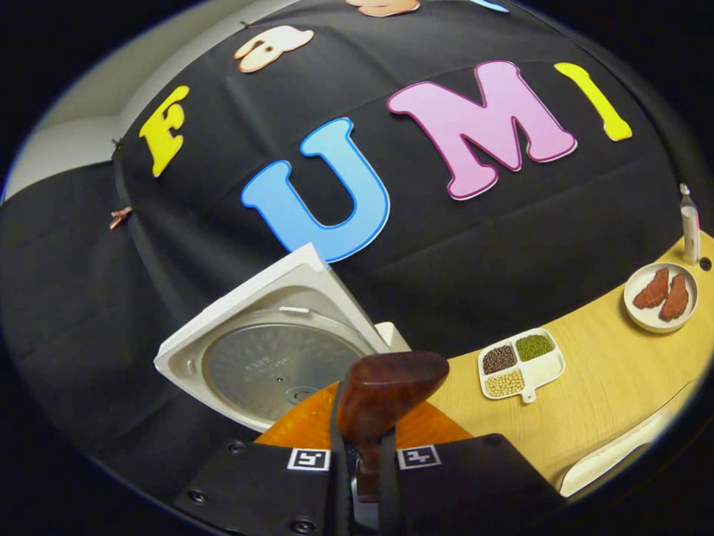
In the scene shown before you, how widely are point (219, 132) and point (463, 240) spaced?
2.299ft

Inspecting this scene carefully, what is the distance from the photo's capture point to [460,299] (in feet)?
1.820

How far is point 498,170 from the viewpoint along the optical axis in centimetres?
42.6

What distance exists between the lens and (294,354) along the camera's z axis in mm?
220

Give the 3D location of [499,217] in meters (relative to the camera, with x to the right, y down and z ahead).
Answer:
(0.302, -0.122, 0.460)

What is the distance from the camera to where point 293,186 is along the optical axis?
0.539 metres

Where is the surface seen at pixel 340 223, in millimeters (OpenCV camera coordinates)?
(-36, -113, 548)

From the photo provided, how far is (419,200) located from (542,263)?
33.2 cm

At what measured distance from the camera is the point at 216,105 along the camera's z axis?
1.558 ft

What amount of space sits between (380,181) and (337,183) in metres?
0.093

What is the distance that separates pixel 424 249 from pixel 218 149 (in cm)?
61.6

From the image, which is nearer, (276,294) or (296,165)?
(276,294)

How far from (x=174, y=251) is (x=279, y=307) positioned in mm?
701

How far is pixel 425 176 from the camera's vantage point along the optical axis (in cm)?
47.2

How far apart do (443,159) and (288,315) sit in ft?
1.493

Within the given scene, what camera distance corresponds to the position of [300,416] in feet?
0.295

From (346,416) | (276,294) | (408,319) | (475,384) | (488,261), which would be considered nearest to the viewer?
(346,416)

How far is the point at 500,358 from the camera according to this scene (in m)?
0.418

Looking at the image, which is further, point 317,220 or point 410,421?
point 317,220

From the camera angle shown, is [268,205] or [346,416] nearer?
[346,416]

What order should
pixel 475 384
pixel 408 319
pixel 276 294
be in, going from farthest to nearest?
pixel 408 319
pixel 475 384
pixel 276 294

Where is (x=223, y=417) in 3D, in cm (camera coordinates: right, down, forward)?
(-54.0, 67.9, 72.4)

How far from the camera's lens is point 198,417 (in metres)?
0.647
